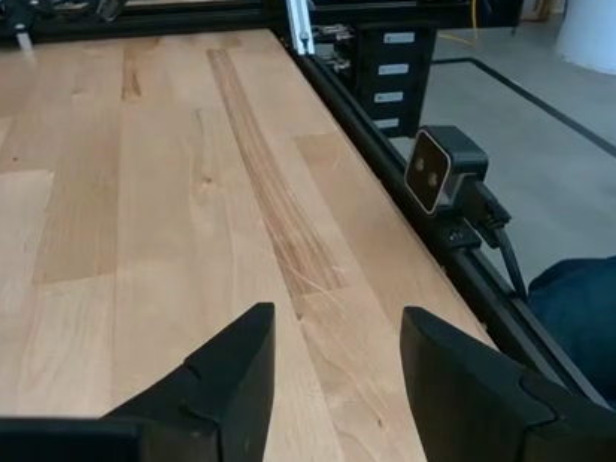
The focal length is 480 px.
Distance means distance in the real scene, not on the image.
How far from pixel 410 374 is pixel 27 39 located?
0.615 meters

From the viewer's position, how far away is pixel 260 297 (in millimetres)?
268

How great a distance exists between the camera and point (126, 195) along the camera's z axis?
335 millimetres

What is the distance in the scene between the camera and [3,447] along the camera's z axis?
0.115ft

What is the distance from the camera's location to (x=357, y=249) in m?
0.307

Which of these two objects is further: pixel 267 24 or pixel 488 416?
pixel 267 24

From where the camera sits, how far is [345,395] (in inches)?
8.81

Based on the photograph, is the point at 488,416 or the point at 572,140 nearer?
the point at 488,416

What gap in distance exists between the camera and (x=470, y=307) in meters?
0.280

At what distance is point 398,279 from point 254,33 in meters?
0.463

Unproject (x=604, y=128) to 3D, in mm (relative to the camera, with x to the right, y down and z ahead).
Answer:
(1159, -399, 1930)

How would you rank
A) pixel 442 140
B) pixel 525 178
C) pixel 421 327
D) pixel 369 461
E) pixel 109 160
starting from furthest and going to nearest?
1. pixel 525 178
2. pixel 109 160
3. pixel 442 140
4. pixel 369 461
5. pixel 421 327

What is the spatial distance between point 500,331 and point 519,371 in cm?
20.1

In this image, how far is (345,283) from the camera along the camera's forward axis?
0.282m

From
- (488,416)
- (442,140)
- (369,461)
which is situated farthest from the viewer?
(442,140)

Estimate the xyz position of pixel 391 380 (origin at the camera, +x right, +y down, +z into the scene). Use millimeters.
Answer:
(40, 72, 232)

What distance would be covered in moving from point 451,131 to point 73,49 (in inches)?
18.36

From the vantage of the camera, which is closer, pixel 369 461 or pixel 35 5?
pixel 369 461

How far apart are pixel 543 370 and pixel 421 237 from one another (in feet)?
0.373

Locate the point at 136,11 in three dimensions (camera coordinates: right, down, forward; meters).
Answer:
(-0.218, -0.279, 0.605)

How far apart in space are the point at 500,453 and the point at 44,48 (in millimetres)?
640

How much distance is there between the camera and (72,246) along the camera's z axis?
0.291 m

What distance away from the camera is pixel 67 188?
33.7cm
